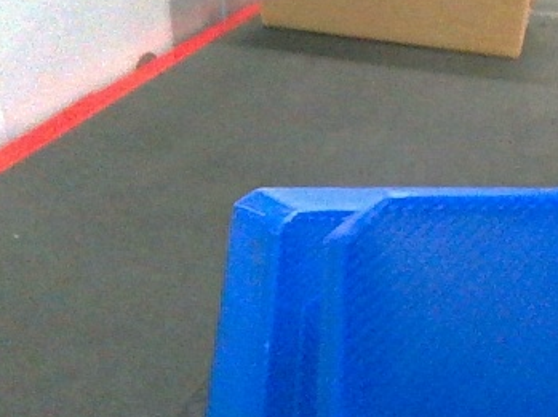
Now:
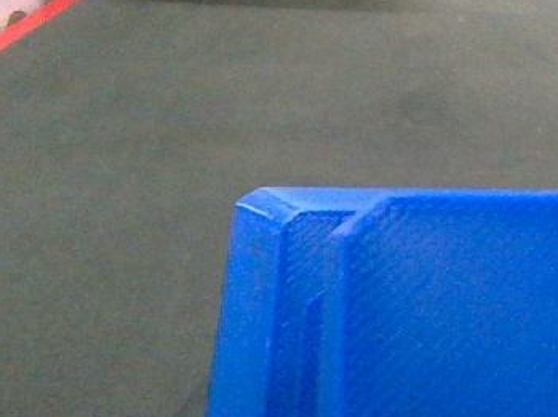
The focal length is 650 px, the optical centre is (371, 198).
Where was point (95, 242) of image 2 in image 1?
[158, 339]
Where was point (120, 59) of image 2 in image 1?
[232, 116]
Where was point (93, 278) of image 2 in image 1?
[146, 386]
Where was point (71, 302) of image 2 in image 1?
[117, 415]
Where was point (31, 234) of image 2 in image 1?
[99, 319]
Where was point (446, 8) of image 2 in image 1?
out of view
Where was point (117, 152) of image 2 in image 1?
[205, 227]
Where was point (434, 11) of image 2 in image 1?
out of view
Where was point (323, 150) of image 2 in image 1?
hidden
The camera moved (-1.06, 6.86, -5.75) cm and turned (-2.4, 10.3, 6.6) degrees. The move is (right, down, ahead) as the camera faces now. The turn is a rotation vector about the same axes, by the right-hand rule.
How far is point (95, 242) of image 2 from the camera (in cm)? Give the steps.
Same point in image 1: (158, 339)
Lens distortion: small
Without the rotation = (158, 339) rotated by (2.4, -10.3, -6.6) degrees = (40, 353)
Parallax in y = 353 - 242 = 111 px
Pixels from centre = 353 - 198 = 155 px
Depth = (focal length * move down - pixels from centre * move ahead) / parallax = (650 * 6.86 - 155 * (-5.75)) / 111 = (4459 - (-891.25)) / 111 = 5350.25 / 111 = 48.2 cm
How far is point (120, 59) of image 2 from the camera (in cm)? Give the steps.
Same point in image 1: (232, 116)
Lens distortion: small
Without the rotation = (232, 116) rotated by (2.4, -10.3, -6.6) degrees = (92, 107)
Parallax in y = 107 - 59 = 48 px
Pixels from centre = 107 - 198 = -91 px
Depth = (focal length * move down - pixels from centre * move ahead) / parallax = (650 * 6.86 - (-91) * (-5.75)) / 48 = (4459 - 523.25) / 48 = 3935.75 / 48 = 82.0 cm
